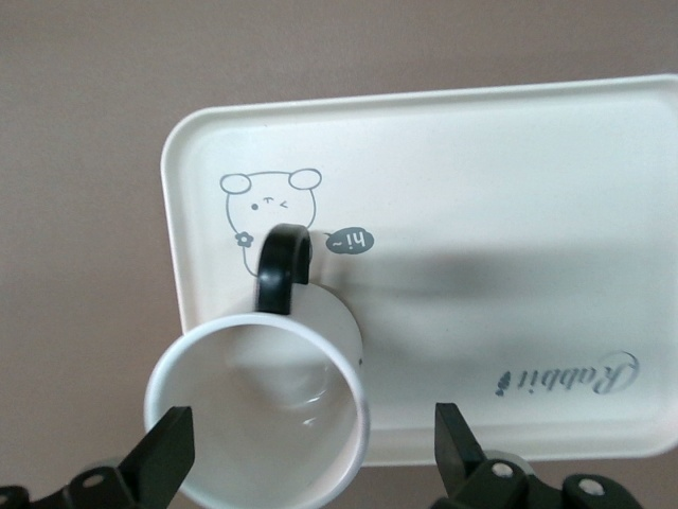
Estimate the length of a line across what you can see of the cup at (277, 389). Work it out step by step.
Physical size: about 9.2 cm
Endpoints: (203, 324), (361, 463)
Size in pixels = sqrt((361 - 203)^2 + (463 - 324)^2) = 210 px
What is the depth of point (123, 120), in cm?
24.0
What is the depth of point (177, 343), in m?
0.17
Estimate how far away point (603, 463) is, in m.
0.26
